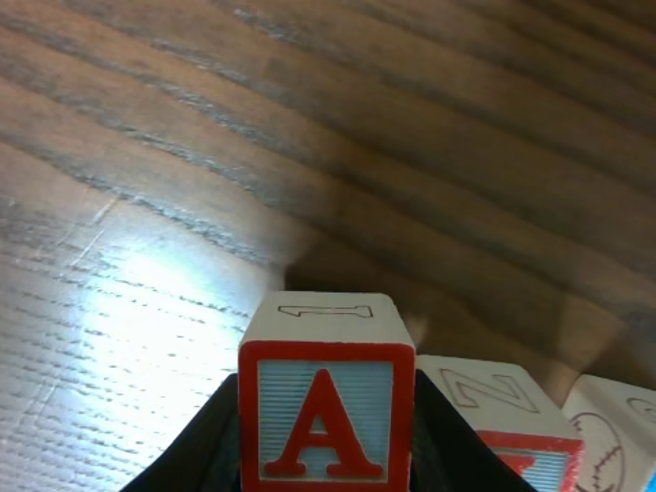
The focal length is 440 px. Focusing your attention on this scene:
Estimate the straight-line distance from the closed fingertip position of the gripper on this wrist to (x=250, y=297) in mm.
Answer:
33

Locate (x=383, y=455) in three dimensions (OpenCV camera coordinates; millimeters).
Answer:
(9, 36, 76)

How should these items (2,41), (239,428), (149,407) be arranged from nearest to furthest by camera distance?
(239,428)
(2,41)
(149,407)

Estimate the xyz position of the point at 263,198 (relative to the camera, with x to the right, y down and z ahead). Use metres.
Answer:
(-0.016, -0.011, 0.108)

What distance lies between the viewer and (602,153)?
0.109 m

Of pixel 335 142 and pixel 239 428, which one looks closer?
pixel 239 428

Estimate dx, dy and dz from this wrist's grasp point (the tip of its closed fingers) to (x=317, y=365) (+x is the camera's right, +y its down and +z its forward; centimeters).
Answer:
(0.1, -1.4, -2.1)

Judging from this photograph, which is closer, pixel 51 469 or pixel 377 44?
pixel 377 44

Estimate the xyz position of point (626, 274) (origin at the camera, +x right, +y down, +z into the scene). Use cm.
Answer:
(7.8, 0.7, 11.7)

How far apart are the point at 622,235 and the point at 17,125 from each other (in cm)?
15.1

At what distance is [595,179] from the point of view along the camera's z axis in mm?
110

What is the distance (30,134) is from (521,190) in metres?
0.118

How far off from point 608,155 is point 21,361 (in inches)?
6.27

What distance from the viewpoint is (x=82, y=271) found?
0.110 meters

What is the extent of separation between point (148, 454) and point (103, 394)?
2.2 centimetres

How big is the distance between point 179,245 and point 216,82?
0.040 metres

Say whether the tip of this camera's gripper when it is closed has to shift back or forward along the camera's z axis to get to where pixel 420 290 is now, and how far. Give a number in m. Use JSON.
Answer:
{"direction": "forward", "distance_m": 0.020}

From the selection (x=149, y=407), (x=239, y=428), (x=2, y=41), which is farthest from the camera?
(x=149, y=407)

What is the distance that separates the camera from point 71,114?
0.101m

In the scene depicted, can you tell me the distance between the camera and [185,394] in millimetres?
119

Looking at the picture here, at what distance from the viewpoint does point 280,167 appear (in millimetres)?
106

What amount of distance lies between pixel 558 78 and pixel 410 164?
39mm

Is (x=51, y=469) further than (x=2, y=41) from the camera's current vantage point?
Yes

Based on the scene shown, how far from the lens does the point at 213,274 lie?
11.2cm

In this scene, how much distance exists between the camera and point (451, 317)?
117 mm

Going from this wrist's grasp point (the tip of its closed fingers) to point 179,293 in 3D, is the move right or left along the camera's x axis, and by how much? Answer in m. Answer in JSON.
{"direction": "left", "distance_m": 0.036}

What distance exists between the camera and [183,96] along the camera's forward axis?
101mm
